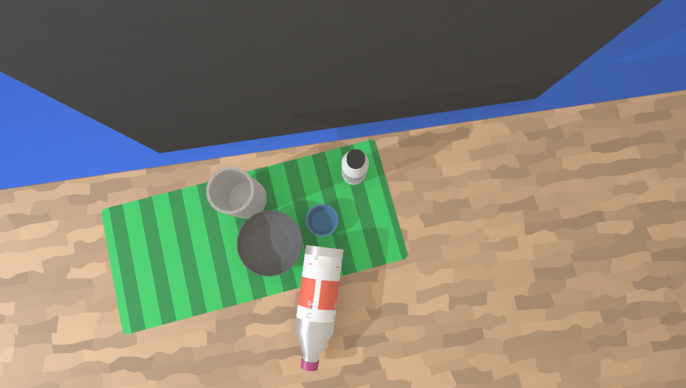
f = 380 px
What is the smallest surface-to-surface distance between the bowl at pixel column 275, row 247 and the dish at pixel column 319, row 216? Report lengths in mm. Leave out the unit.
14
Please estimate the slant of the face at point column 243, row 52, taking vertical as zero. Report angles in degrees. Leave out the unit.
0
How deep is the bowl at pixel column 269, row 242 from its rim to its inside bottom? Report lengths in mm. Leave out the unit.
35
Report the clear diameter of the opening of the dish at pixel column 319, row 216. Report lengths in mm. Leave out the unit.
54
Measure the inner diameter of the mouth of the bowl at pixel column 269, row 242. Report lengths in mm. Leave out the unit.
113
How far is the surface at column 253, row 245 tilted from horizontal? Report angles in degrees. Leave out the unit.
31
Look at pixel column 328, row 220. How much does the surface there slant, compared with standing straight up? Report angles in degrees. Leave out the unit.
89
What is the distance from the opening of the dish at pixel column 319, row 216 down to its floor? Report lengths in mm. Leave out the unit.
21
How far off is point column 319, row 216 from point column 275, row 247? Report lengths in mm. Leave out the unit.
99
